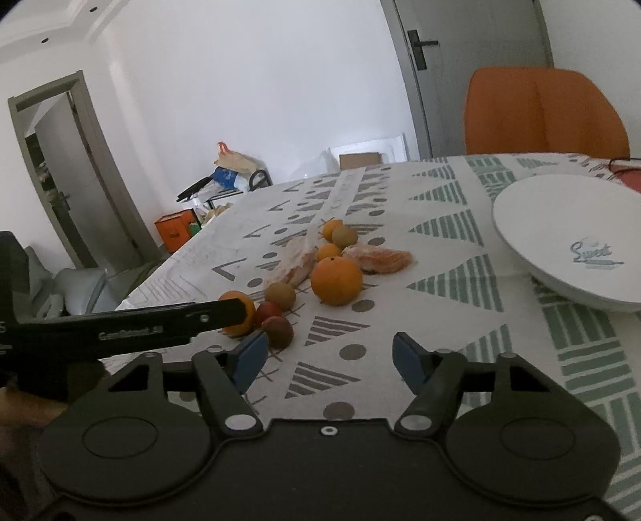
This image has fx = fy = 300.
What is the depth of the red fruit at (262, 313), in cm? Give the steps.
Real span ≈ 2.2 cm
Opposite edges: (254, 318), (278, 306)
Span in the image = √((278 - 254)² + (318 - 306)²) = 27 px
Distance = focal length × real span / span in the image = 300 × 2.2 / 27 = 24.4 cm
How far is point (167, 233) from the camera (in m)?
2.393
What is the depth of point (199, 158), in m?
2.030
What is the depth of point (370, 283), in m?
0.258
